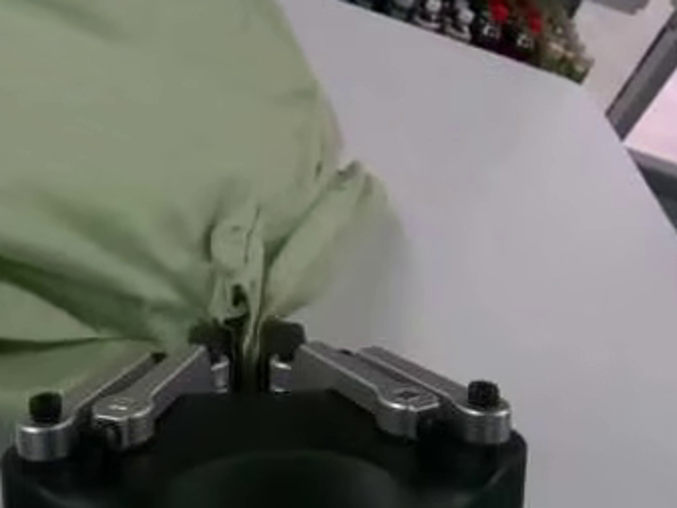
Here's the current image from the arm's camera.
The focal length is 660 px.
what is distance of the spot at <59, 145> to the camera
[inches]
11.9 in
Give the 3D distance separating the spot at <418, 322> and the spot at <559, 109>. [inches]
13.3 in
How far is the spot at <189, 155> from where the picture was taken in inches?
13.1 in
What distance is the spot at <559, 109> from the camera at in inches?
23.1 in
Guess how far the spot at <527, 147> is from the lens. [inches]
20.1 in
Say the depth of the spot at <250, 105>. [inches]
15.5 in
